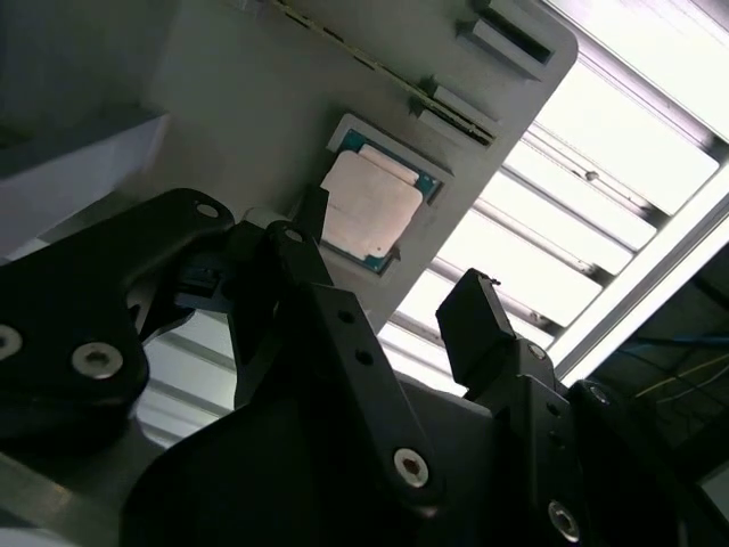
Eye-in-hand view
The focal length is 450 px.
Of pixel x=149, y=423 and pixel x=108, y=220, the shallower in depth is pixel x=108, y=220.
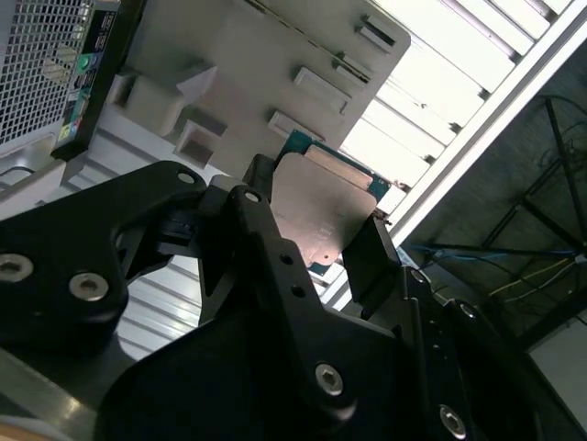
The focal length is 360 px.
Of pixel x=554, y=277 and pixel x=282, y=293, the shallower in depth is pixel x=282, y=293.
